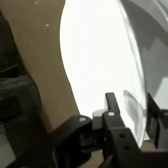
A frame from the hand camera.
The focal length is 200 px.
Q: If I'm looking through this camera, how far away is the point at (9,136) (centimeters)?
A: 65.9 cm.
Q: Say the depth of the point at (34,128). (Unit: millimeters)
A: 695 mm.
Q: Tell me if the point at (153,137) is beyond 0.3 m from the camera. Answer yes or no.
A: No.
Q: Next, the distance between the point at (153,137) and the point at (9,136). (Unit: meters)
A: 0.610 m.
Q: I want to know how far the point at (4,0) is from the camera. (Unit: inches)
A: 21.6 in.
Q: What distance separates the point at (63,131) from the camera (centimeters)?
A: 11.0 cm.
